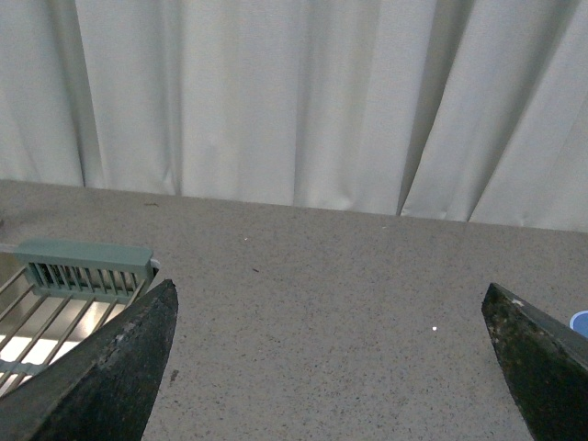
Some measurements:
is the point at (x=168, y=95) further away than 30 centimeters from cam Yes
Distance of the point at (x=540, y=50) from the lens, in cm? 51 centimeters
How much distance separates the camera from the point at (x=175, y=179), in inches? 26 inches
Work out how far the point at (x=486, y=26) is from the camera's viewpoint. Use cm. 48 centimeters
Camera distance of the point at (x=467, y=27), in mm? 482 millimeters
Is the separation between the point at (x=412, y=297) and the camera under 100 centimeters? Yes
